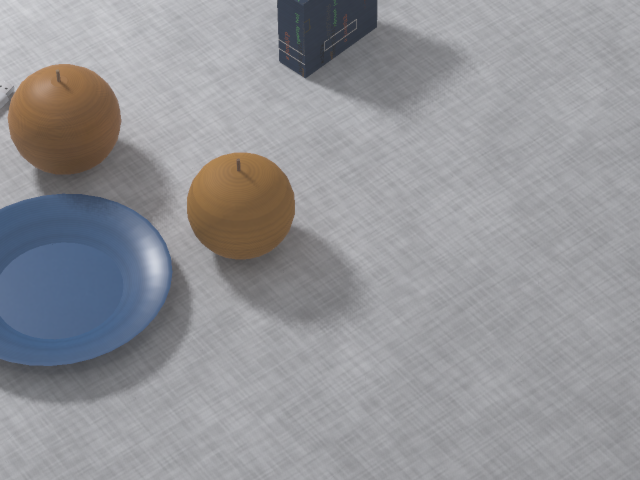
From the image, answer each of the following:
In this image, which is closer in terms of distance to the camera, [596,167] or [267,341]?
[267,341]

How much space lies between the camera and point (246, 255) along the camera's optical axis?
138.1 cm

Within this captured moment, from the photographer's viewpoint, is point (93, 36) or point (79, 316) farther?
point (93, 36)

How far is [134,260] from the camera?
139.6 centimetres

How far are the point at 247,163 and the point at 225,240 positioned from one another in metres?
0.06

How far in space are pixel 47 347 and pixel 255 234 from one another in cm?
16.0

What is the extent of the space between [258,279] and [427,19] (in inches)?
11.95

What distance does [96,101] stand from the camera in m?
1.43

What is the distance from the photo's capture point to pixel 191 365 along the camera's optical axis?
1343mm

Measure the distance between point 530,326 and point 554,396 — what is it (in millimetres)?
62

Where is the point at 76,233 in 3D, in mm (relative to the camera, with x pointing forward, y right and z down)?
(1418, -173, -5)

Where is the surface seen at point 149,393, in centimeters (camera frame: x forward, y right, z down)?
(132.7, -11.3, 10.2)

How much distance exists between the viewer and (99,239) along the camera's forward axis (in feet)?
4.64

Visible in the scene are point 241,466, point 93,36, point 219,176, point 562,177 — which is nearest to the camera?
point 241,466

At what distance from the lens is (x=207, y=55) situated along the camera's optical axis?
61.27 inches

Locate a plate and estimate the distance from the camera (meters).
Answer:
(76, 278), 1.393 meters

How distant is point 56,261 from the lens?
140.4 centimetres

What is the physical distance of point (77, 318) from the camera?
1368 millimetres
